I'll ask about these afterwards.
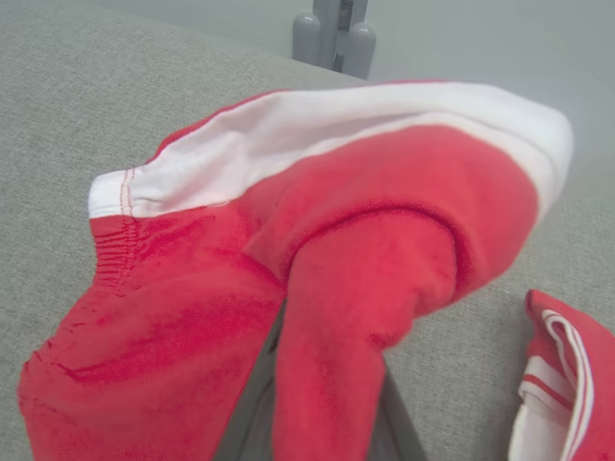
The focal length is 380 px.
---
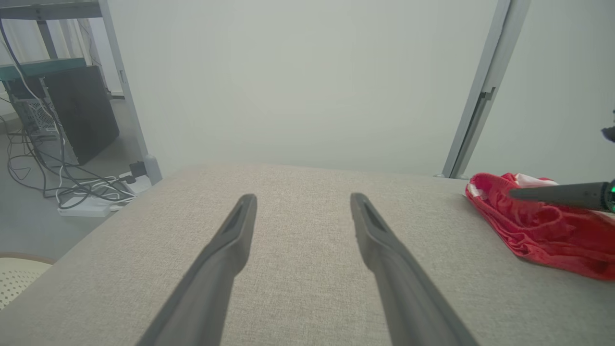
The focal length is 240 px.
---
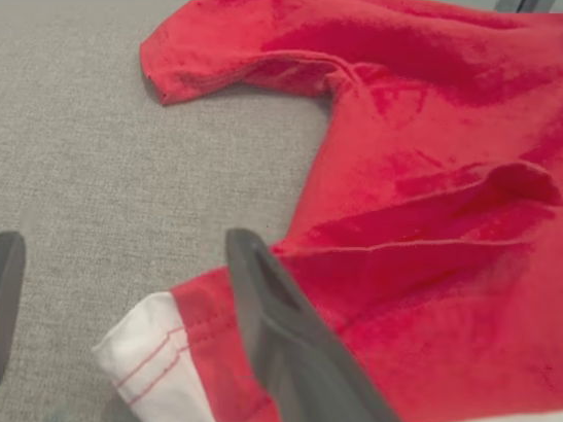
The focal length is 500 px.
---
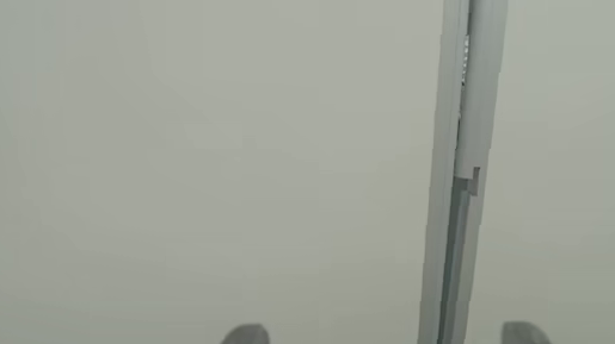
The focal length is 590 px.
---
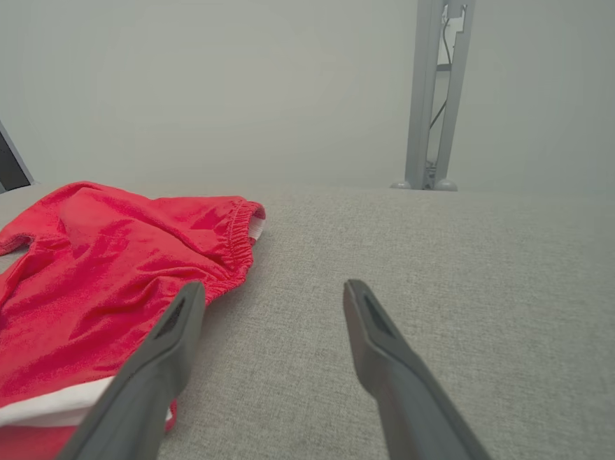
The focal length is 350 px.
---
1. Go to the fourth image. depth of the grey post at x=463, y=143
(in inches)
27.6 in.
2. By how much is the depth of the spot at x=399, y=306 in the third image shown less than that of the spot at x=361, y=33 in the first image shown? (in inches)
13.8 in.
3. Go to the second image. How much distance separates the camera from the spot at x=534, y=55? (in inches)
21.9 in.
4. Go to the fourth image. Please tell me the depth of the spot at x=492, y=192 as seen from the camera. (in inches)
28.1 in.
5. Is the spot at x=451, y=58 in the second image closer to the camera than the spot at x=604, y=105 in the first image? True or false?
False.
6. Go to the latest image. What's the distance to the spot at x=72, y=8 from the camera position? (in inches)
24.3 in.
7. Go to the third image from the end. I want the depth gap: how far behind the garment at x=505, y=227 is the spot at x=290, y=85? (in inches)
3.0 in.
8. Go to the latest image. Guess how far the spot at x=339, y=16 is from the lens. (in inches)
21.7 in.
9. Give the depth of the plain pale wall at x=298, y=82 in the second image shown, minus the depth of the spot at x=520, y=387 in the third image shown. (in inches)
18.6 in.
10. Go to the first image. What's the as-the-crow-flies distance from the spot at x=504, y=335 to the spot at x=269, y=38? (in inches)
20.3 in.
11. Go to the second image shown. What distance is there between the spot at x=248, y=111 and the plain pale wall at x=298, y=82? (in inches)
6.5 in.
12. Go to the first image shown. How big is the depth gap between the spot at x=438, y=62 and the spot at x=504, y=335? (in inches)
12.6 in.
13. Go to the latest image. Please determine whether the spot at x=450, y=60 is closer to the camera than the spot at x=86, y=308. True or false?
False.
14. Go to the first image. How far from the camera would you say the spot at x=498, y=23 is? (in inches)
17.9 in.
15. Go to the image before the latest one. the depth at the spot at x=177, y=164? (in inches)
25.1 in.
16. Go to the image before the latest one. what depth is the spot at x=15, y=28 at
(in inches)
23.5 in.
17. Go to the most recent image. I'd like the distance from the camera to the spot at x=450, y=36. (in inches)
21.3 in.
